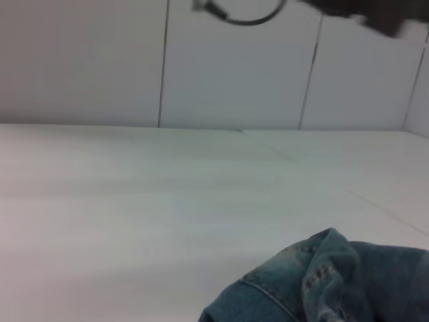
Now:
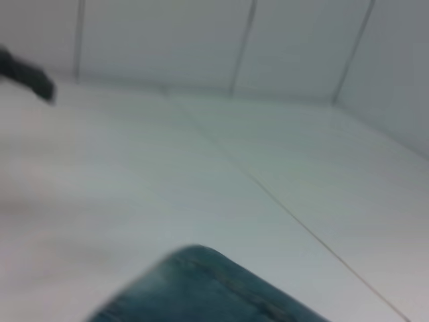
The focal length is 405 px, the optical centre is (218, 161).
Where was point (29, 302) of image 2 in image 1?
[171, 290]
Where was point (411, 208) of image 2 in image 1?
out of view
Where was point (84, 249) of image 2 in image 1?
[207, 249]
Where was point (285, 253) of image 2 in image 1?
hidden
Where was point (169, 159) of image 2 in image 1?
[259, 177]
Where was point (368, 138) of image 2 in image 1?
out of view
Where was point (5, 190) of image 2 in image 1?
[122, 204]
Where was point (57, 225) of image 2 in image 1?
[176, 230]
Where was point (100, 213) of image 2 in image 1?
[211, 220]
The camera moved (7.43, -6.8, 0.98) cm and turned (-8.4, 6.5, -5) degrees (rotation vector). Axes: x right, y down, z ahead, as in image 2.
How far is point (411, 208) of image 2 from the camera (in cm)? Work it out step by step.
Match in image 1: out of view, so can't triangulate
Depth by eye ≈ 74.8 cm
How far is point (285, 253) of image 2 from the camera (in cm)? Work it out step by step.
Match in image 1: hidden, so can't triangulate
Depth by eye ≈ 52.2 cm
